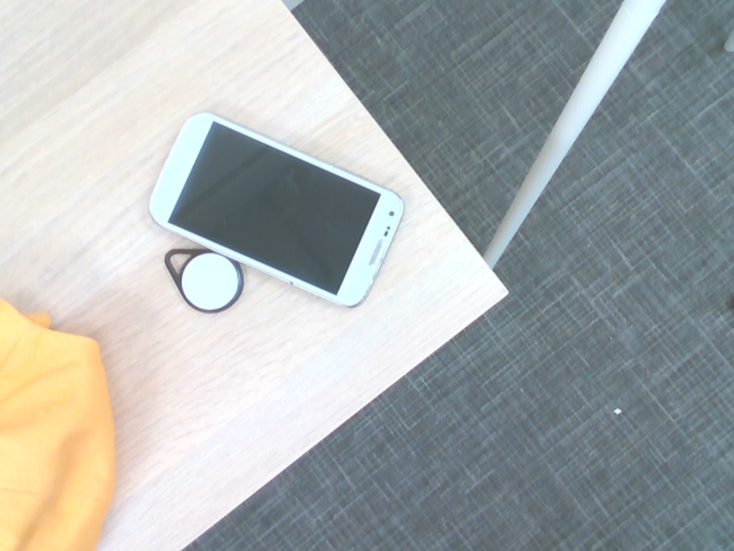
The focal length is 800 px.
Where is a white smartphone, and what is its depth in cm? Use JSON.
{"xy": [278, 210], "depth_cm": 43.2}
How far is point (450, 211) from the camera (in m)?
1.156
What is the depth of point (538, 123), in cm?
116.1
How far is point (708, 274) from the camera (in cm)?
114.1
